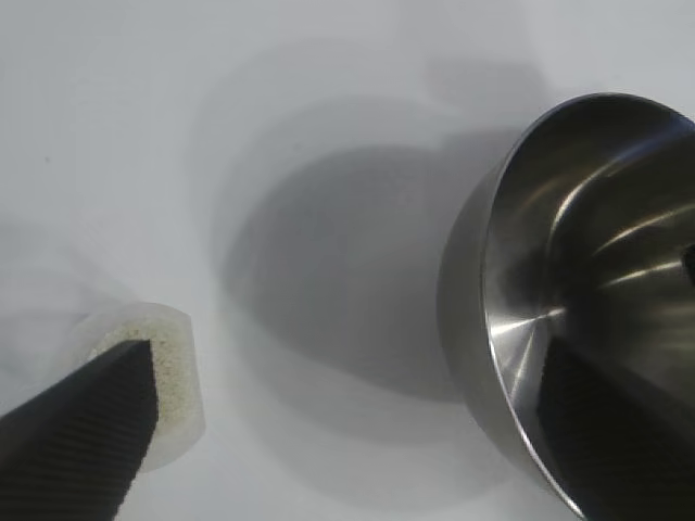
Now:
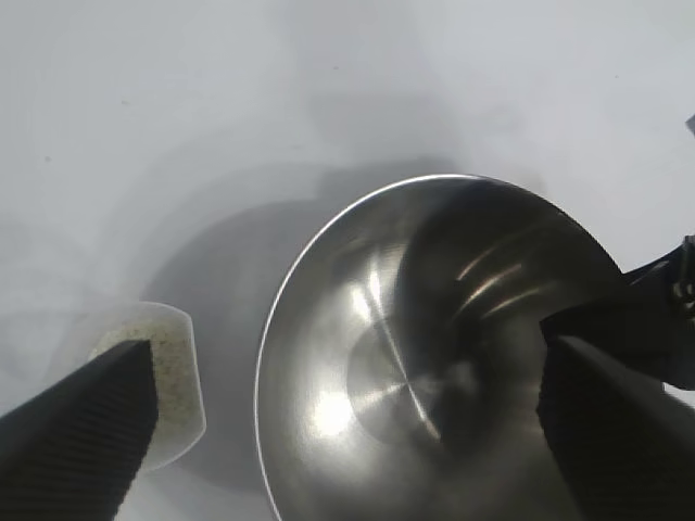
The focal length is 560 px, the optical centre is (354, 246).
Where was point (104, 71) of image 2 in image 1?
[105, 71]
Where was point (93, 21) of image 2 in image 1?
[94, 22]
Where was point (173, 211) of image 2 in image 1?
[173, 211]
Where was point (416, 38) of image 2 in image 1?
[416, 39]
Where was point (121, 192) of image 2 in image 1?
[121, 193]
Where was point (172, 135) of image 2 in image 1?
[172, 135]
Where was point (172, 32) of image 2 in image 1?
[172, 32]
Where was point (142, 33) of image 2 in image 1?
[143, 33]
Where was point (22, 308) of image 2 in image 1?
[23, 308]
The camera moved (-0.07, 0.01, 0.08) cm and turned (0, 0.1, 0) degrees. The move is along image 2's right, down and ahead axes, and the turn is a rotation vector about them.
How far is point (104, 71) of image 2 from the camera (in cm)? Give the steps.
Match in image 1: (105, 71)
Lens distortion: small
Corrected for the turn = (105, 71) rotated by (0, -0.1, 0) degrees = (104, 71)
Disparity in x = 104 − 104 = 0 px, too small to triangulate
Estimated depth ≈ 34.6 cm
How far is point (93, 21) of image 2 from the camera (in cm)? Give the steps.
Match in image 1: (94, 22)
Lens distortion: small
Corrected for the turn = (94, 22) rotated by (0, -0.1, 0) degrees = (93, 22)
Disparity in y = 22 − 21 = 1 px, too small to triangulate
Estimated depth ≈ 35.1 cm
